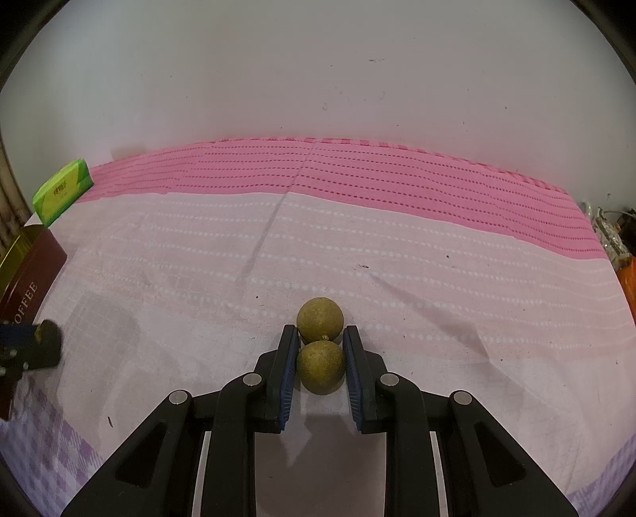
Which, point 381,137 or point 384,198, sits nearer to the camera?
point 384,198

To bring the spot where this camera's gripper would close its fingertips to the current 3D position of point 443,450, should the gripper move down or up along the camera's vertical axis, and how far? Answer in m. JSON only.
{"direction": "down", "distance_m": 0.023}

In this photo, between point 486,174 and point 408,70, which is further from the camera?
point 486,174

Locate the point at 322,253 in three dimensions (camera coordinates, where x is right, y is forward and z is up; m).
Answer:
(0.000, 0.164, 0.012)

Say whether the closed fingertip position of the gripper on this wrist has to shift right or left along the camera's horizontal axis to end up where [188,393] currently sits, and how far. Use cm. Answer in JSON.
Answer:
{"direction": "left", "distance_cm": 4.8}

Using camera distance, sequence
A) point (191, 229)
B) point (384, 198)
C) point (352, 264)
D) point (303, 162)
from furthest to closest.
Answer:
point (303, 162) > point (384, 198) > point (191, 229) > point (352, 264)

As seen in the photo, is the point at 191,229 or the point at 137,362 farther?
the point at 191,229

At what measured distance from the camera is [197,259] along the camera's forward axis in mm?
160

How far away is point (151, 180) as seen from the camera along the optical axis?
0.25 metres

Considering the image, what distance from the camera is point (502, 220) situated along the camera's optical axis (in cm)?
19.6

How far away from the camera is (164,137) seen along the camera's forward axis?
305 millimetres

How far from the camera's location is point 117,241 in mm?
174

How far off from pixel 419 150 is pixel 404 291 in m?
0.23

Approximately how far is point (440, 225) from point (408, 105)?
181mm

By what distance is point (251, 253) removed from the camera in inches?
6.42

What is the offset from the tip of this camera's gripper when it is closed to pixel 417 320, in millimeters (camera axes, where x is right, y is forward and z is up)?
(54, 4, 8)

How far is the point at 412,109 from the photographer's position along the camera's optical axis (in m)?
0.25

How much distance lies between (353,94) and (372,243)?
0.22 m

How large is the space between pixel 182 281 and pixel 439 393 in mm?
170

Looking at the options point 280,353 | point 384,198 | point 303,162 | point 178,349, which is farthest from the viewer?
point 303,162

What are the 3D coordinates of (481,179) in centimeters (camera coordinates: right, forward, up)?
(19.2, 23.8, 11.0)

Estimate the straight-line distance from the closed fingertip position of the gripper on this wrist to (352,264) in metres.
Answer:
0.05

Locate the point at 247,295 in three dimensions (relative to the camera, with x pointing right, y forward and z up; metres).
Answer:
(-0.044, 0.141, -0.015)

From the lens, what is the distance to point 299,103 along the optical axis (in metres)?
0.27

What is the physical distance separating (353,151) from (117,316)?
28.6cm

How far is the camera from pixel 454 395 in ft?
0.23
